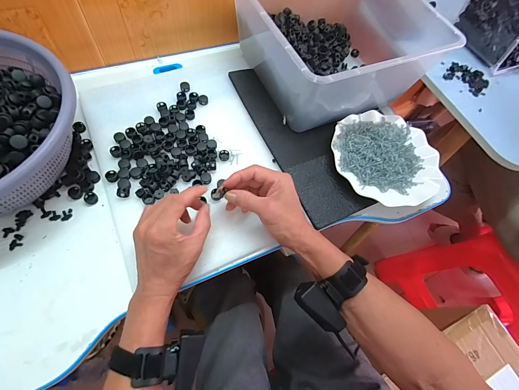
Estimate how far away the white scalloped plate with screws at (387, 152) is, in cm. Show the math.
Edge pixels: (333, 157), (439, 157)
True size ≈ 17.6 cm
Apparent size = 439 - 333 = 106 px
Focal length ≈ 270 px
Depth = focal length · true size / apparent size = 270 · 17.6 / 106 = 44.8 cm
